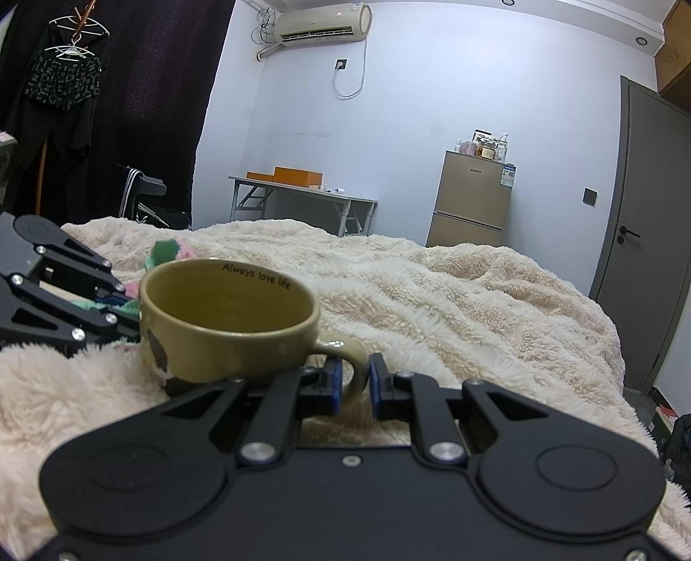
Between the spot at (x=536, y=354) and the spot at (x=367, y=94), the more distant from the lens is the spot at (x=367, y=94).
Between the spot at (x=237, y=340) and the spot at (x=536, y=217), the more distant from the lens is the spot at (x=536, y=217).
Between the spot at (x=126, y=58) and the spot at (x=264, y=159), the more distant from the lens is the spot at (x=264, y=159).
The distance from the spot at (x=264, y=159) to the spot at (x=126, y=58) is 1.5 m.
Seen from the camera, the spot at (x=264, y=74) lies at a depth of 2.4 m.
